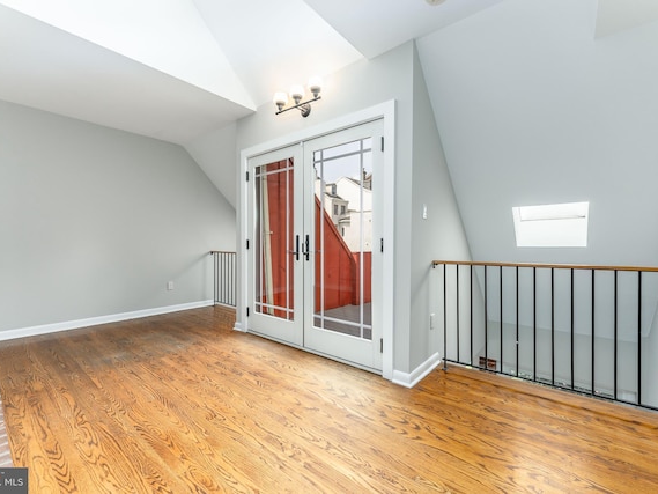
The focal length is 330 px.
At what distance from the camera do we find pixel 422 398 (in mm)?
2191

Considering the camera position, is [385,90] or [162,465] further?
[385,90]

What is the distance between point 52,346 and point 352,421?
123 inches

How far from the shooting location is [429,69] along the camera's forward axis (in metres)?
2.49

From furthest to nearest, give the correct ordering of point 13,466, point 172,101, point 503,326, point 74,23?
1. point 503,326
2. point 172,101
3. point 74,23
4. point 13,466

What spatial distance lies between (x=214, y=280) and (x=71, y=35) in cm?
363

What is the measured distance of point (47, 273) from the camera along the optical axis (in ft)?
11.9

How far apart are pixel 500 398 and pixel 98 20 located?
3915mm

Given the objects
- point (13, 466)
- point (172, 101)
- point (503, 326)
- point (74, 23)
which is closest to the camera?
point (13, 466)

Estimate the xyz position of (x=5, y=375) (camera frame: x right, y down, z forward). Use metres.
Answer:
(-2.51, 0.99, 2.44)

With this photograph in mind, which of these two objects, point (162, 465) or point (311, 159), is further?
point (311, 159)

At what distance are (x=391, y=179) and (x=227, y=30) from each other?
204 centimetres

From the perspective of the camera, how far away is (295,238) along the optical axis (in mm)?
3184

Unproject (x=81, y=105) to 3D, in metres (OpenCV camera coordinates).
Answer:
(-2.67, -1.52, 3.43)

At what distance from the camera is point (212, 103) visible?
3387 mm

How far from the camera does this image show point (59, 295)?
3.70 m

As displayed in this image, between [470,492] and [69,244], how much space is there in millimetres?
4514

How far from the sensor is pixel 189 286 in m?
4.91

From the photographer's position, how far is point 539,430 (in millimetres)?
1827

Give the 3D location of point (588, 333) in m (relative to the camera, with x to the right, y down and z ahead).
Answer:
(2.94, 0.99, 3.83)

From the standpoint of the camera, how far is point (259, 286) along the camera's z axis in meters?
3.64

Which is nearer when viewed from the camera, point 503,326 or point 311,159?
point 311,159

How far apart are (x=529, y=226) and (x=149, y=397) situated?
409 centimetres
